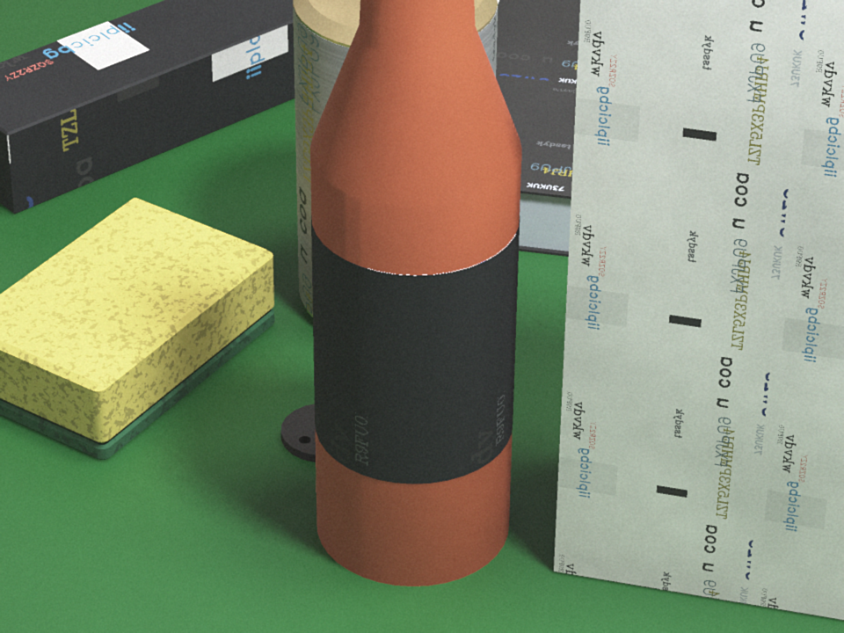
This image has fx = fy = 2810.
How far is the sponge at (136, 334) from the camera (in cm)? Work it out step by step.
Actual span: about 6.7 cm
Opposite edges: (66, 247), (186, 395)
Span in the image = sqrt((186 - 66)^2 + (395 - 247)^2) = 191 px
Distance from the camera = focal length * actual span / span in the image = 2810 * 6.7 / 191 = 98.6 cm
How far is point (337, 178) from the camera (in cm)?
78.0
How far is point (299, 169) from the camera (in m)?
0.934
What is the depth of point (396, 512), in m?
0.837
